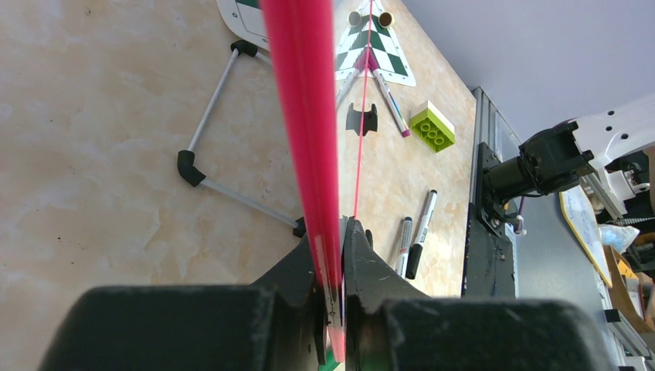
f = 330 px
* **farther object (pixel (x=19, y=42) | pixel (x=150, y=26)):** Pixel (x=150, y=26)
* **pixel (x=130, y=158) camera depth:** 8 inches
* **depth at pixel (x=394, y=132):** 17 inches
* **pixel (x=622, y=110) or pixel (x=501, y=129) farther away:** Pixel (x=501, y=129)
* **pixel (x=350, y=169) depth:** 14 inches
